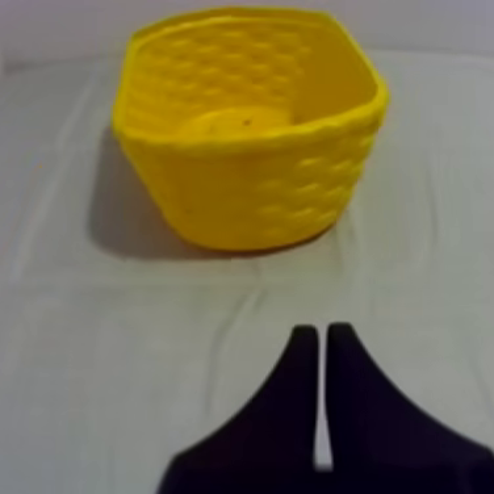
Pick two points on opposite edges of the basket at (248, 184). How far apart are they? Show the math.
Real size ≈ 17.8 cm
Edge pixels: (111, 125), (377, 133)
Apparent size = √((377 - 111)² + (133 - 125)²) = 266 px
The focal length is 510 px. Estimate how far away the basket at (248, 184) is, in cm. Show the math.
Depth = focal length × real size / apparent size = 510 × 17.8 / 266 = 34.1 cm
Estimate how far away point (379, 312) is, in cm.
35.2
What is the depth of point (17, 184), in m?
0.441
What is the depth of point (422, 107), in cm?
56.5
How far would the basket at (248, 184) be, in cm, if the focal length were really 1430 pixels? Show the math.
Depth = focal length × real size / apparent size = 1430 × 17.8 / 266 = 95.7 cm
